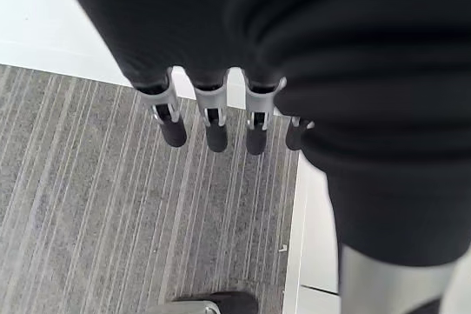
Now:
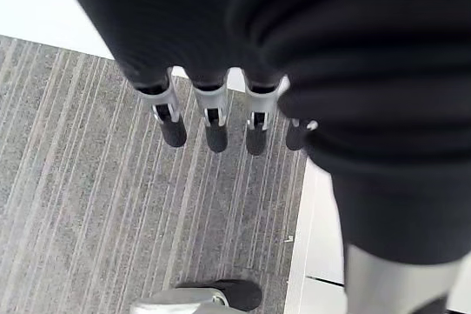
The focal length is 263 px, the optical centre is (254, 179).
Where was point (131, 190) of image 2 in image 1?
[124, 207]
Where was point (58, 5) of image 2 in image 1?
[48, 33]
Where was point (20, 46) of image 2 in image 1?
[13, 73]
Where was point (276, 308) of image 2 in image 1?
out of view
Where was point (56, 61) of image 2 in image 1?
[49, 85]
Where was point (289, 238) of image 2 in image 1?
[283, 248]
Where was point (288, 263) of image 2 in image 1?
[283, 272]
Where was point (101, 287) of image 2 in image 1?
[96, 305]
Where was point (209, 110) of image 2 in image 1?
on the gripper
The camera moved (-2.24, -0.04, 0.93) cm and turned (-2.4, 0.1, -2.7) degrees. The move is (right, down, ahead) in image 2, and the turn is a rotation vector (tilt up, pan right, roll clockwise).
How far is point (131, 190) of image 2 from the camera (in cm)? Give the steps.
In image 1: (124, 207)
Lens distortion: small
Corrected for the turn = (124, 207) rotated by (2.4, -0.1, 2.7) degrees = (123, 190)
Parallax in x = 123 - 131 = -8 px, too small to triangulate
Depth ≈ 60.4 cm
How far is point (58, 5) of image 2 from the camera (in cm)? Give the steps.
In image 1: (48, 33)
Lens distortion: small
Corrected for the turn = (48, 33) rotated by (2.4, -0.1, 2.7) degrees = (50, 8)
Parallax in x = 50 - 58 = -8 px, too small to triangulate
Depth ≈ 52.6 cm
